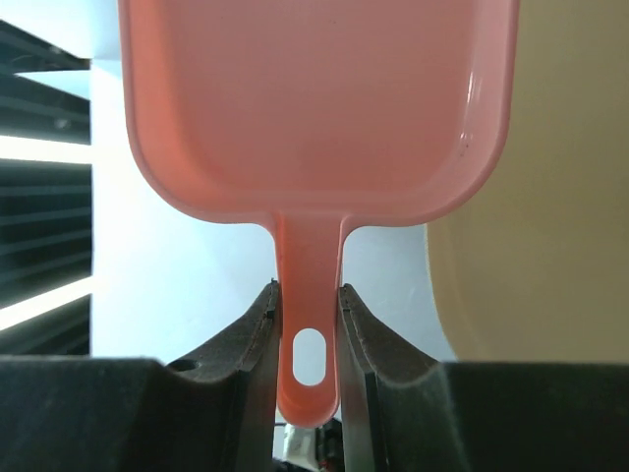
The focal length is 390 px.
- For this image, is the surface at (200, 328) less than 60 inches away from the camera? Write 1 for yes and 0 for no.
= 1
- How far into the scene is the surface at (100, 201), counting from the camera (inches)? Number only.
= 37.7
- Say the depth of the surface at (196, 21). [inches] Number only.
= 6.0
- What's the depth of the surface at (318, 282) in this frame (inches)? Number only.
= 5.7
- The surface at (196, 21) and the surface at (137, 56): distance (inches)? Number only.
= 1.1
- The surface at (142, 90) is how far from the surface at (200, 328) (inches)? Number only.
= 35.9
